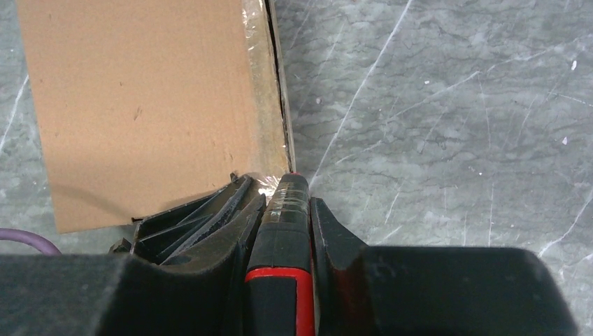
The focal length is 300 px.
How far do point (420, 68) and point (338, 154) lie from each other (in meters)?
0.11

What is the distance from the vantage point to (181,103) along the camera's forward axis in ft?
0.72

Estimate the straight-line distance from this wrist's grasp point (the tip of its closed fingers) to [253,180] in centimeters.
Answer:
7.7

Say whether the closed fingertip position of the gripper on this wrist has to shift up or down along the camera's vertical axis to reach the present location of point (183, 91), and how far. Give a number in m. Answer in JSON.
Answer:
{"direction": "up", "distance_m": 0.073}

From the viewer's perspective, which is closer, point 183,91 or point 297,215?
point 297,215

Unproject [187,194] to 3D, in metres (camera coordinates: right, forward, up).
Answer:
(-0.084, 0.220, -0.020)

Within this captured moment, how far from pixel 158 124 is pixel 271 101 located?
0.09 m

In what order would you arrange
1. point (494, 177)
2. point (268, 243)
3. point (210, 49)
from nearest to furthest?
point (268, 243) < point (210, 49) < point (494, 177)

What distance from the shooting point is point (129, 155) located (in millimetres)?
223

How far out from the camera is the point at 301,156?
11.02 inches

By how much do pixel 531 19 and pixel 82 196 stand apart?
40.0 centimetres

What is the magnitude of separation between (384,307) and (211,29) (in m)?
0.23

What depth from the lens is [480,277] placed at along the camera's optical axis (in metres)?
0.03

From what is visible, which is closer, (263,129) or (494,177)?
(263,129)

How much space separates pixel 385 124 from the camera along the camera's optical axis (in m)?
0.28

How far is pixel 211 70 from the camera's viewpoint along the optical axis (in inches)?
8.48

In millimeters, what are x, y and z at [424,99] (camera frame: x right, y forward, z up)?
(110, 273, 60)

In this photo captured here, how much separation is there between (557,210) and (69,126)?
414 millimetres

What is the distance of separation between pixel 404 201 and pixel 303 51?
16.5 cm

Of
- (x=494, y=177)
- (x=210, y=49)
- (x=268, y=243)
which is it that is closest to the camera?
(x=268, y=243)

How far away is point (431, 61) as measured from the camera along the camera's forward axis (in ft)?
0.89

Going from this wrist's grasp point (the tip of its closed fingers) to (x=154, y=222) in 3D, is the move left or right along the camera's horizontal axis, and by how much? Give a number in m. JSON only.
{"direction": "left", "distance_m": 0.094}

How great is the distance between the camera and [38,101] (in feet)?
0.72

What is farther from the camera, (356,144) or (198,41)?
(356,144)

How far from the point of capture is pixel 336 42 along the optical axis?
273mm

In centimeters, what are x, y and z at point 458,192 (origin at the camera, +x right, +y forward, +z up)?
(14.3, 27.6, -2.4)

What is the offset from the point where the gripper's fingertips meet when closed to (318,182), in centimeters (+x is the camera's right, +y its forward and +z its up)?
(2.1, 13.1, 0.4)
